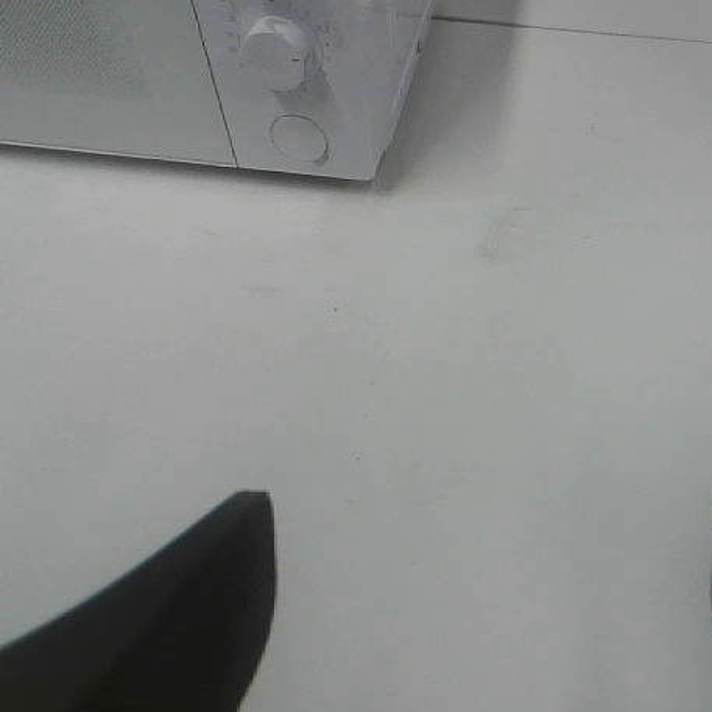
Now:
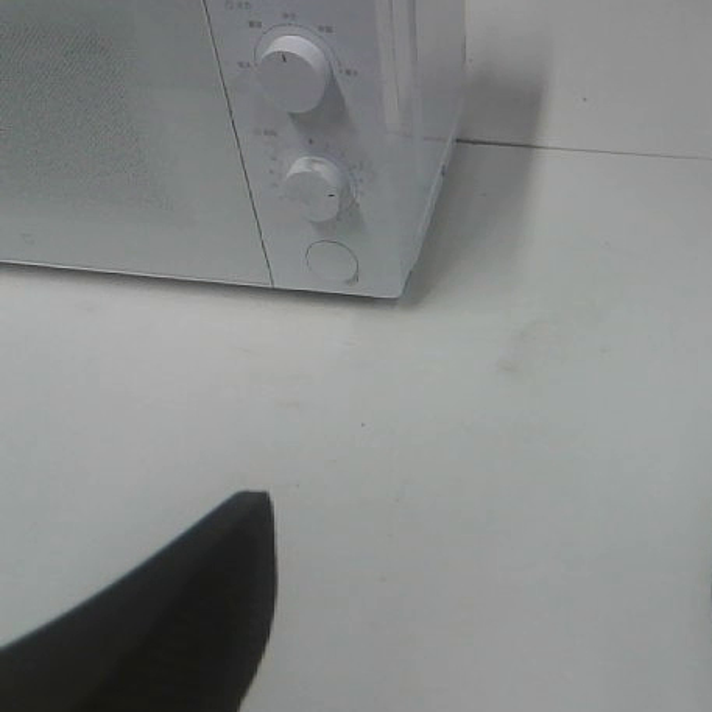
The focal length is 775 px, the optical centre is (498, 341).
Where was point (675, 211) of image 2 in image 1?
[664, 95]
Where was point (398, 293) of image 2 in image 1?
[371, 175]
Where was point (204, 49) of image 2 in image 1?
out of view
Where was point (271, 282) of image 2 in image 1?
[236, 162]
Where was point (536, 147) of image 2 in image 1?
[519, 25]
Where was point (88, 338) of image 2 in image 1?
[42, 219]
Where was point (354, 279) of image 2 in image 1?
[324, 159]
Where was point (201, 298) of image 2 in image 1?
[162, 179]
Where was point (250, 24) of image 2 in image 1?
out of view
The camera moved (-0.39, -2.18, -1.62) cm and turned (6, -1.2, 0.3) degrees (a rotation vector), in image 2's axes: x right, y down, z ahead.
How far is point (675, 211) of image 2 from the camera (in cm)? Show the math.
Match in image 1: (664, 95)
Lens distortion: small
With the camera's turn undone = (664, 95) rotated by (-6, 1.2, -0.3) degrees = (675, 180)
Shift in y = 180 - 211 = -31 px
Pixels from centre = 180 - 341 = -161 px
Depth = (focal length · move down - pixels from centre · move ahead) / shift = (775 · (-2.18) - (-161) · (-1.62)) / (-31) = (-1689.5 - 260.82) / (-31) = -1950.32 / (-31) = 62.9 cm
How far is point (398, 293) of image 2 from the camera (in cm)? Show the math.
Match in image 1: (371, 175)
Lens distortion: small
With the camera's turn undone = (371, 175) rotated by (-6, 1.2, -0.3) degrees = (389, 259)
Shift in y = 259 - 293 = -34 px
Pixels from centre = 259 - 341 = -82 px
Depth = (focal length · move down - pixels from centre · move ahead) / shift = (775 · (-2.18) - (-82) · (-1.62)) / (-34) = (-1689.5 - 132.84) / (-34) = -1822.34 / (-34) = 53.6 cm
